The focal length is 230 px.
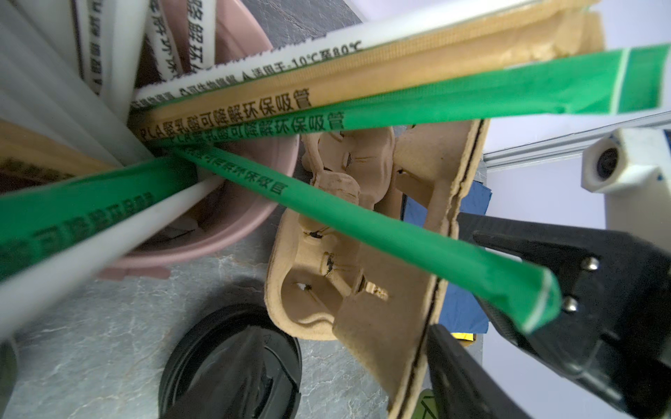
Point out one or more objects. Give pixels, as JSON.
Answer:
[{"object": "pink cup", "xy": [231, 225]}]

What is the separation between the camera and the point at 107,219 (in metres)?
0.062

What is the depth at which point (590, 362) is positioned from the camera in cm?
9.9

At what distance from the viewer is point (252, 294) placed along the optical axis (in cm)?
19.3

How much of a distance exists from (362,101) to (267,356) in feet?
0.527

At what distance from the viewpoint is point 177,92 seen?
0.311 feet

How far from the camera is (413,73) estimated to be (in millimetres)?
70

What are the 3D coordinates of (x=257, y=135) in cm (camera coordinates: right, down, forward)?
(-3.4, -2.7, 9.6)

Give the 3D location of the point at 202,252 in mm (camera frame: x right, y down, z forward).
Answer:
(-43, 13, 74)

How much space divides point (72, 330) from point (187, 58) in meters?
0.150

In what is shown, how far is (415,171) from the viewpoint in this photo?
15.2cm

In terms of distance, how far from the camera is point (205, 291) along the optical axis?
17.2 cm

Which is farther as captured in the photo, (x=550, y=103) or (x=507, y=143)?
(x=507, y=143)

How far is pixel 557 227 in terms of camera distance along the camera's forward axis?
121 millimetres

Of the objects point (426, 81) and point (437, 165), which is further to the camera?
point (437, 165)

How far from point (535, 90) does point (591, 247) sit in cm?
9.6

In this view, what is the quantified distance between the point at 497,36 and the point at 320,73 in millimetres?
52
